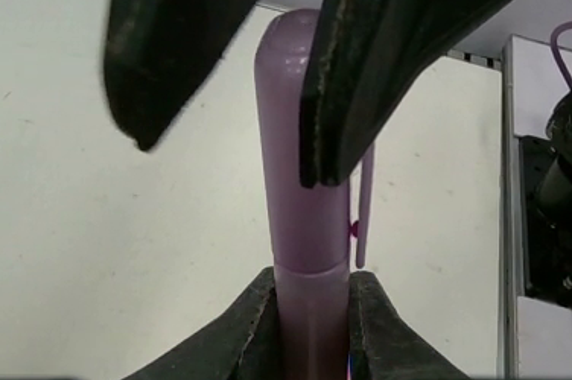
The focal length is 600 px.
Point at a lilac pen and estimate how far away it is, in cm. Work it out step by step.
Pixel: (308, 218)
Opposite edges: (273, 254), (349, 247)
Apparent span = sqrt((349 - 273)^2 + (254 - 247)^2) = 76 px
Actual span ≈ 1.4 cm
Depth = focal length * actual span / apparent span = 600 * 1.4 / 76 = 11.1 cm
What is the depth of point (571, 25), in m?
0.696
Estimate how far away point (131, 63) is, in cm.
6.9
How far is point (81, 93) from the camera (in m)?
0.557
